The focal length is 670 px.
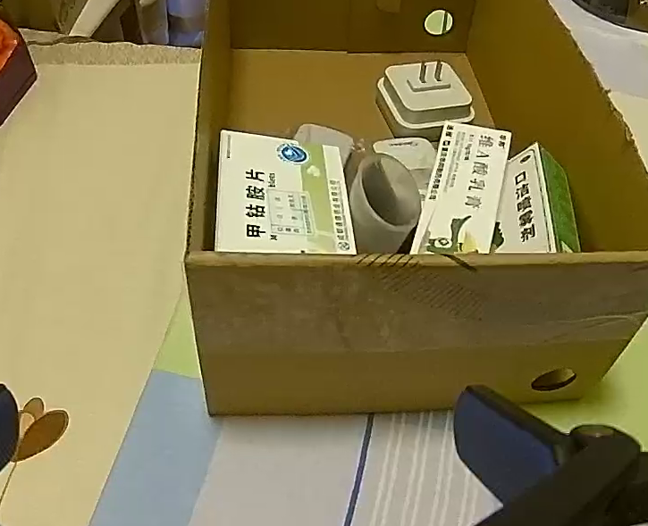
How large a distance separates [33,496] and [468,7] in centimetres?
58.4

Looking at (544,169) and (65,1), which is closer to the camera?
(544,169)

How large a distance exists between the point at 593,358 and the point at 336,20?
34.4 cm

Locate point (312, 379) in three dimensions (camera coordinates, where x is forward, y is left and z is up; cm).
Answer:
(31.1, 0.5, -5.5)

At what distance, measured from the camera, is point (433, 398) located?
336 millimetres

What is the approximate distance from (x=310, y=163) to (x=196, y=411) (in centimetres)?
15.1

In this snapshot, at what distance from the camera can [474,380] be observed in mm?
324

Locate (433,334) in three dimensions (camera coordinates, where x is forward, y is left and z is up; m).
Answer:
(0.285, -0.047, -0.031)

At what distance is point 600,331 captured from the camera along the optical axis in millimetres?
296

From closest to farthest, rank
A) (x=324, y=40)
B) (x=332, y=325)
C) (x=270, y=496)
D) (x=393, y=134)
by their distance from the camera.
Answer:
(x=332, y=325) < (x=270, y=496) < (x=393, y=134) < (x=324, y=40)

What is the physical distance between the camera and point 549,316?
11.08 inches

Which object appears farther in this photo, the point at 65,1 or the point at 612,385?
the point at 65,1

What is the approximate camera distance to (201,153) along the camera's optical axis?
304 millimetres

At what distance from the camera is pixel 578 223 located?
0.363m

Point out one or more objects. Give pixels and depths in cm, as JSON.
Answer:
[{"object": "open cardboard box", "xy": [414, 320], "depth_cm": 27.6}, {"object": "white medicine box", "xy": [274, 204], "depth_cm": 34.4}, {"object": "white plug adapter", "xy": [426, 96], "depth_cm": 47.2}, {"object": "green box", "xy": [544, 204], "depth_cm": 33.5}, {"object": "white-and-green medicine box", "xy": [467, 185], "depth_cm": 34.4}, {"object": "grey tube", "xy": [382, 195], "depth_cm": 35.6}]

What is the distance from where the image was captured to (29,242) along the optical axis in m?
0.749

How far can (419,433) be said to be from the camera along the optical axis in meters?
0.342

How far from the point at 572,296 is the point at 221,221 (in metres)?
0.170
